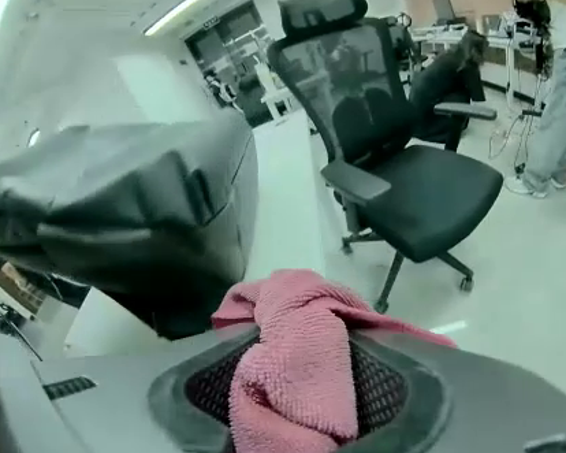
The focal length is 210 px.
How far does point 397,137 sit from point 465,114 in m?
0.297

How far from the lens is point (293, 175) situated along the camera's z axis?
346 millimetres

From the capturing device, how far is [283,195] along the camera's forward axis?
0.316 m

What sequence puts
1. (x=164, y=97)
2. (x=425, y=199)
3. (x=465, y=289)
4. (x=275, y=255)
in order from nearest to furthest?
(x=275, y=255)
(x=425, y=199)
(x=465, y=289)
(x=164, y=97)

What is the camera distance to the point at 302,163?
0.365m

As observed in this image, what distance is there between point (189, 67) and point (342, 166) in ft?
17.477

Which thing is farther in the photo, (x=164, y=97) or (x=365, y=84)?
(x=164, y=97)

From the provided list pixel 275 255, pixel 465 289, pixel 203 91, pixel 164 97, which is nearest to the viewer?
pixel 275 255

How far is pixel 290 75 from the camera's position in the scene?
602mm

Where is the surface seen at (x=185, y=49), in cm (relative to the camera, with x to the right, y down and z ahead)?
(-238.6, -411.4, 375.0)

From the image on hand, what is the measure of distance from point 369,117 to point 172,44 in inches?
206.12

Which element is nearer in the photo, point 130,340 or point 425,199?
point 130,340

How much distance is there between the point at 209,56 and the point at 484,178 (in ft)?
19.131

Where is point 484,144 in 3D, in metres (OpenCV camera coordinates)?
(1.652, -0.675, 1.186)

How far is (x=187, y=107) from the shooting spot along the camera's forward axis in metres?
3.650

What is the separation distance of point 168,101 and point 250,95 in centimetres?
180.7

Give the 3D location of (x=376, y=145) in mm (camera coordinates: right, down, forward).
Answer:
(381, -332, 762)

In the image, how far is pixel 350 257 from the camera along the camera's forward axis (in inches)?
43.15

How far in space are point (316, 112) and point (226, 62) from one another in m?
5.154

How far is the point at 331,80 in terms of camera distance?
62.9cm

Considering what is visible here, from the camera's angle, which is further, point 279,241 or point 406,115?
point 406,115

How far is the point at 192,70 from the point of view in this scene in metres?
3.948

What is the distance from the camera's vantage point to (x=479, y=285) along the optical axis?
67.8cm
